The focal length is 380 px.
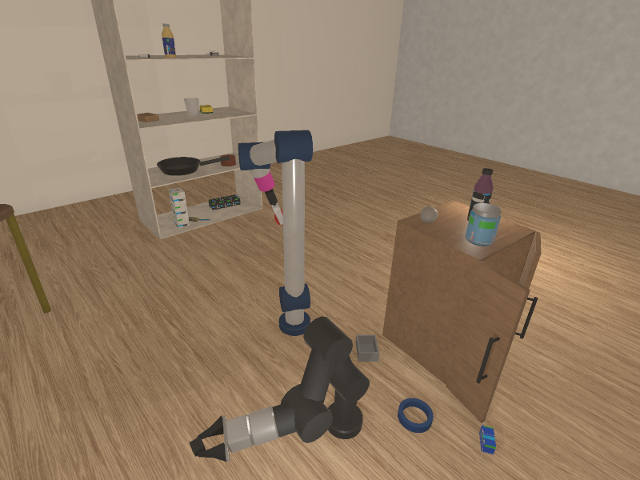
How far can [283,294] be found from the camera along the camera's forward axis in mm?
1392

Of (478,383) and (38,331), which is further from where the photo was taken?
(38,331)

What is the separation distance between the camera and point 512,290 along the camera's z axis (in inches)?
37.31

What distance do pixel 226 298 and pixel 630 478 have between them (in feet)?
4.709

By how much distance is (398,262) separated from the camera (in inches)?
50.75

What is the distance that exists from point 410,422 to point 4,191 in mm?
2546

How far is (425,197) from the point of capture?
9.066 ft

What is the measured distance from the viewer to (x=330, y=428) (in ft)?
3.584

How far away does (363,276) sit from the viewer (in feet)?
6.006

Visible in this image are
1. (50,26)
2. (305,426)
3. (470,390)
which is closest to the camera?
(305,426)

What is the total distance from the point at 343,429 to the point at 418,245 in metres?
0.586

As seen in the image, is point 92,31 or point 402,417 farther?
point 92,31

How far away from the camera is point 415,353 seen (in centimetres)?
134.7

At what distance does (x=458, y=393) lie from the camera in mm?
1209

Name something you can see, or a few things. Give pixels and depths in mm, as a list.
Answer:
- box (487,439): 1059 mm
- tray (367,348): 1404 mm
- jar (483,224): 1068 mm

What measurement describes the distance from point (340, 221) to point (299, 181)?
3.920ft

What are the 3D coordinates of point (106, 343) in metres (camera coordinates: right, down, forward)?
(-0.786, 0.381, 1.397)

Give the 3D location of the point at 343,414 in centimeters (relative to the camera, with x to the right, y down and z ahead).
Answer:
(6.6, 49.2, 107.0)
